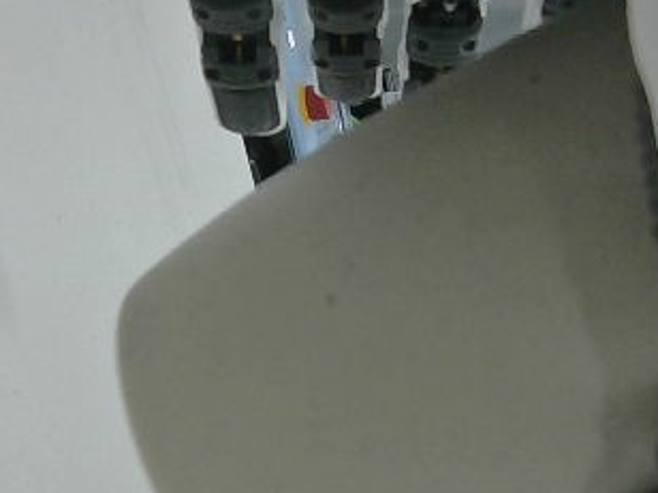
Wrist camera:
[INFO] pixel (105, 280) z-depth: 0.408 metres
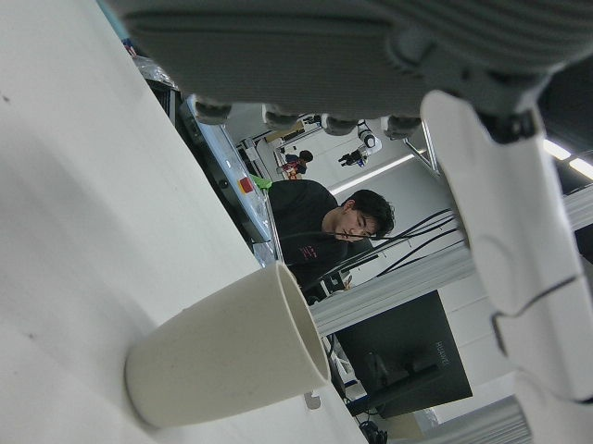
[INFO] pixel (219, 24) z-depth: 0.075 metres
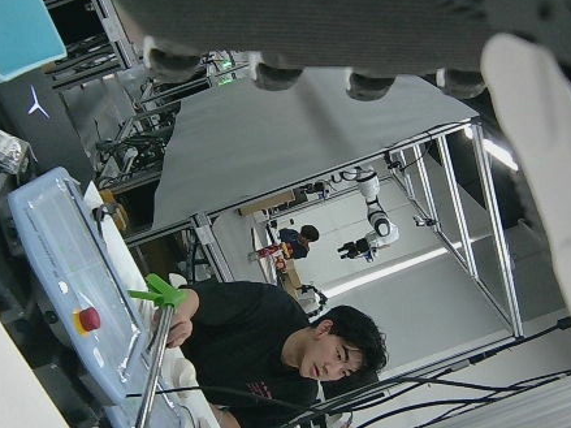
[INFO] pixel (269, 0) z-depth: 0.083 metres
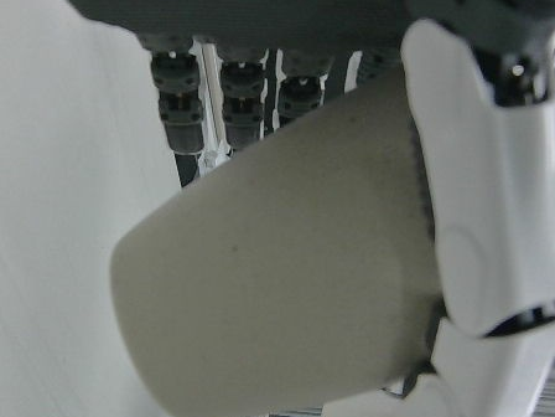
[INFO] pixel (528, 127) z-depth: 0.075 metres
